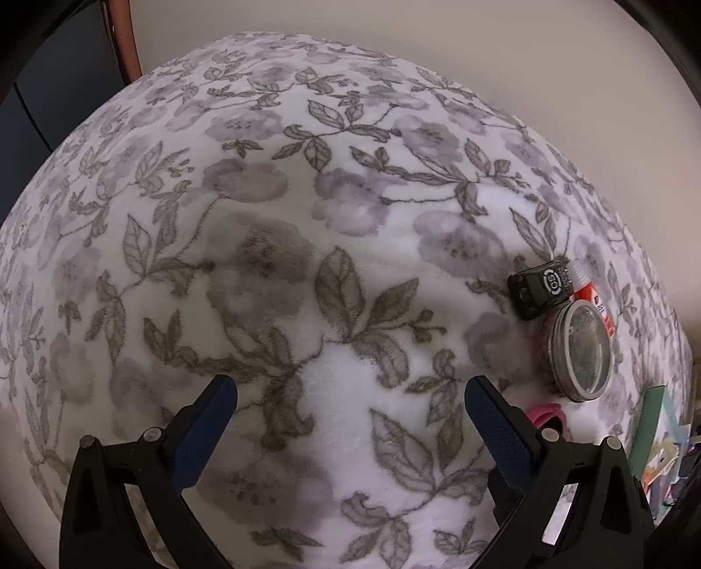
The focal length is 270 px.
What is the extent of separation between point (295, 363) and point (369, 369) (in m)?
0.04

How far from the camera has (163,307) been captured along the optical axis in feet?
0.43

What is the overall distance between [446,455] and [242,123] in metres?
0.29

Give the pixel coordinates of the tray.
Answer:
(657, 420)

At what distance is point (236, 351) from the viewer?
0.13 metres

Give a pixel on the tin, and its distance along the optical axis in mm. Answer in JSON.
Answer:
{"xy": [578, 350], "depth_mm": 128}

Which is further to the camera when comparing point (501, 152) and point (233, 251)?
point (501, 152)

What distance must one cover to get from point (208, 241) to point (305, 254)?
0.204 ft

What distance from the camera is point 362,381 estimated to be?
134mm

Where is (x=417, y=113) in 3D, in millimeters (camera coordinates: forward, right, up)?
(219, 69, 191)

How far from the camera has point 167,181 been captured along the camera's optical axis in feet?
0.53

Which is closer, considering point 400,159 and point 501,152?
point 400,159

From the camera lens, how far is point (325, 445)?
12.1 cm

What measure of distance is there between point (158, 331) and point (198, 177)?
11.6 centimetres

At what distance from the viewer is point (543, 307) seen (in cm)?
14.1

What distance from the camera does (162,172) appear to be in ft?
0.54

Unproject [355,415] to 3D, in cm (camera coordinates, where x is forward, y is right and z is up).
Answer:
(12.8, 0.3, -5.8)

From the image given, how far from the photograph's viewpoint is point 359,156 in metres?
0.18
